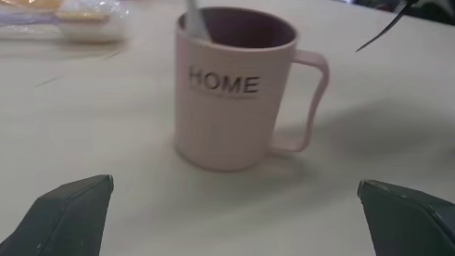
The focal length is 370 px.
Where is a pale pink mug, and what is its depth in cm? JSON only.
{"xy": [229, 79], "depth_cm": 22.3}
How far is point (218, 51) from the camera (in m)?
0.213
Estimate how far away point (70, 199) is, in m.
0.075
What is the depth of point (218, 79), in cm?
22.5
